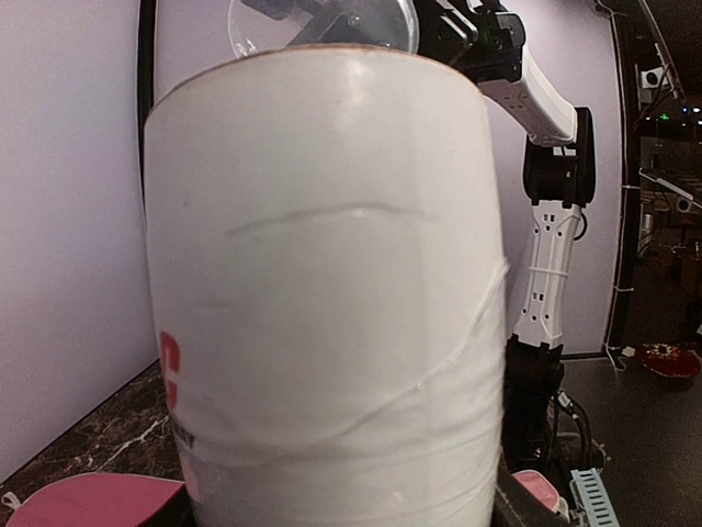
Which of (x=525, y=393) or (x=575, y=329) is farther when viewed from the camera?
(x=575, y=329)

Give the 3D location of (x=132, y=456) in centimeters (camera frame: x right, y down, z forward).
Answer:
(-32.1, 29.2, 46.4)

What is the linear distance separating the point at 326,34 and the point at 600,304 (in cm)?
76.8

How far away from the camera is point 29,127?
0.460 metres

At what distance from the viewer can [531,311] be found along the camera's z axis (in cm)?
45.0

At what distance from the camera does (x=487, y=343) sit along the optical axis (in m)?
0.060

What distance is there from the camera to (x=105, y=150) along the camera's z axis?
65.6 centimetres

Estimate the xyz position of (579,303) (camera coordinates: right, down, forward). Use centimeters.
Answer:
(49.3, 8.0, 67.0)

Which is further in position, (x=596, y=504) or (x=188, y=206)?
(x=596, y=504)

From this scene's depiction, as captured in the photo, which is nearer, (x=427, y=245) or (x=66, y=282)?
(x=427, y=245)

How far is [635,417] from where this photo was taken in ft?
1.484

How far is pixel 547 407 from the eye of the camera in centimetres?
47.3

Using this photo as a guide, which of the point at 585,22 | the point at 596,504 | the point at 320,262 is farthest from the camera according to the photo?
the point at 585,22

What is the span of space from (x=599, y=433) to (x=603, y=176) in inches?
18.46

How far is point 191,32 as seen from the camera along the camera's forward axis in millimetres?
702

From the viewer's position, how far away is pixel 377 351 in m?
0.051

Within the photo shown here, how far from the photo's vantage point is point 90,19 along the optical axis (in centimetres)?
54.0

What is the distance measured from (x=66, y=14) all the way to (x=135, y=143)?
343 mm

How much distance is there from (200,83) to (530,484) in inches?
19.37

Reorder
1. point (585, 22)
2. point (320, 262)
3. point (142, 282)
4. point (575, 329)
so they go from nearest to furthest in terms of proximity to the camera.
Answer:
point (320, 262)
point (585, 22)
point (575, 329)
point (142, 282)

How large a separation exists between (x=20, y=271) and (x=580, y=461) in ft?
2.970

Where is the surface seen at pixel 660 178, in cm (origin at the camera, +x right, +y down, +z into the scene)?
(61.1, -16.5, 52.6)

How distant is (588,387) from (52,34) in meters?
1.187
